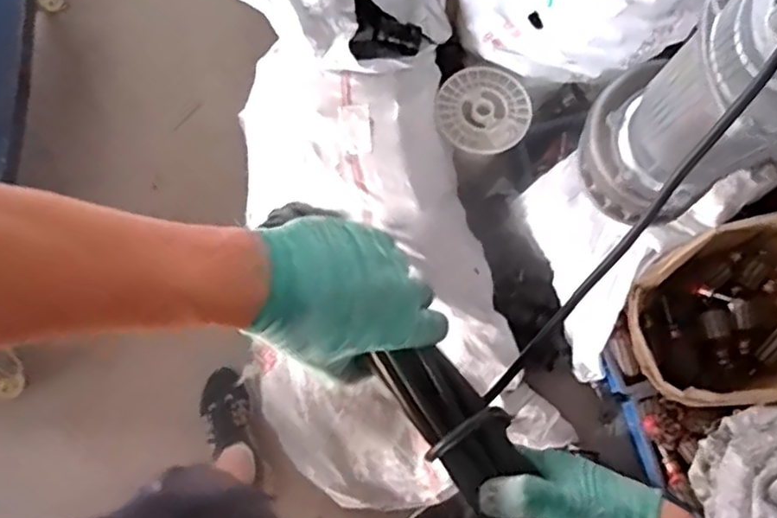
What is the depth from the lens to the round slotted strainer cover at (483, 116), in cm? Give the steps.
Edges: (435, 109), (532, 109)
Actual size parallel to the image plane ~ 21.0 cm
Apparent size = 532 - 435 = 97 px
Focal length ~ 640 px
Depth = focal length * actual size / apparent size = 640 * 21.0 / 97 = 138.6 cm
